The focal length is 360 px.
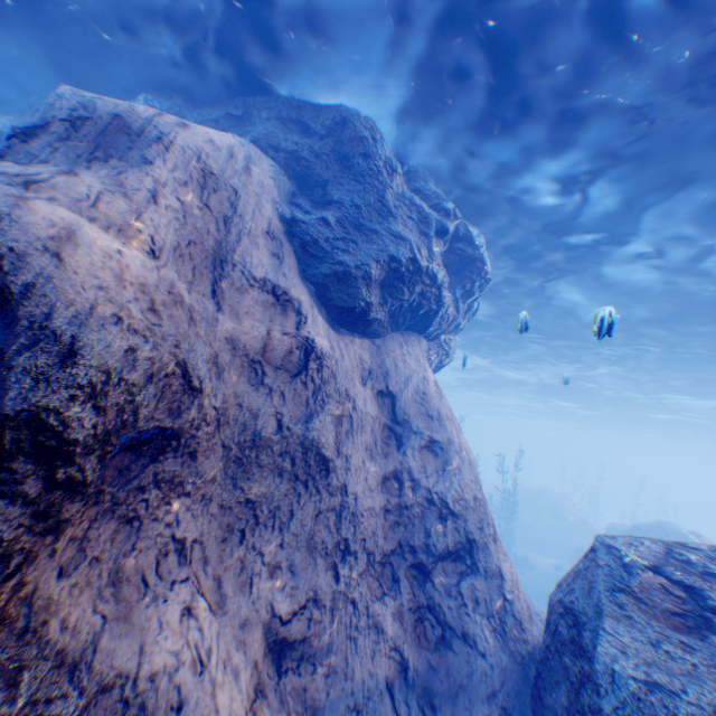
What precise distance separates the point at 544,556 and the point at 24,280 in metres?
32.5

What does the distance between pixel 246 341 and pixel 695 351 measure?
2051 centimetres

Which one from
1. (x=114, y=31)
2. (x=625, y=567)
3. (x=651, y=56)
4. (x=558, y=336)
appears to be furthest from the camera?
(x=558, y=336)

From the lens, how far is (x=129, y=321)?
262cm

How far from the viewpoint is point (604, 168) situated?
7.71 meters

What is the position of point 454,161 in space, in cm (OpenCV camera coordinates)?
(226, -458, 834)

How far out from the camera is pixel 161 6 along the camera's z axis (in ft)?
20.6

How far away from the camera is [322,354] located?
209 inches

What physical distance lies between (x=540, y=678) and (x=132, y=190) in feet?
25.9

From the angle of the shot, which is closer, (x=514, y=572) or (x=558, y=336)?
(x=514, y=572)

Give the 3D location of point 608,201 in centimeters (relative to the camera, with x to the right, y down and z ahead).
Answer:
(602, -376, 862)

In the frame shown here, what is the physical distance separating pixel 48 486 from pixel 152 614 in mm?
1445

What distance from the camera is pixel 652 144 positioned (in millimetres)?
6969

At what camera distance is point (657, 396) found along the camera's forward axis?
2531 cm

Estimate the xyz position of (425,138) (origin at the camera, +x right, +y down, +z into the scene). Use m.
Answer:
(1.49, -4.83, 7.87)

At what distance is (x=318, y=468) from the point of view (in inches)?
194

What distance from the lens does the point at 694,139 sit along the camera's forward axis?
6699mm

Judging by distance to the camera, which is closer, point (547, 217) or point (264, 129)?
point (264, 129)

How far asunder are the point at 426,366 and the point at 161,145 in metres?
6.11

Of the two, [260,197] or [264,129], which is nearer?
[260,197]

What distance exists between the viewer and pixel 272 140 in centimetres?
730

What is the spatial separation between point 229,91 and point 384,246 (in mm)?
4978

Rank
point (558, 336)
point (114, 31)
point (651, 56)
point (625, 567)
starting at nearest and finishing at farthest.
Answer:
1. point (625, 567)
2. point (651, 56)
3. point (114, 31)
4. point (558, 336)
